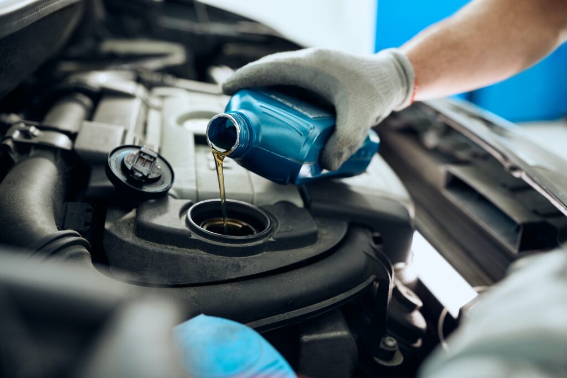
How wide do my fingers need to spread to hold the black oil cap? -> Maybe 75 mm.
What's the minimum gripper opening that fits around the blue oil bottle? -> It measures about 93 mm.
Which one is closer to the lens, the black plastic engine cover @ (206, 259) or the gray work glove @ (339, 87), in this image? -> The black plastic engine cover, it seems.
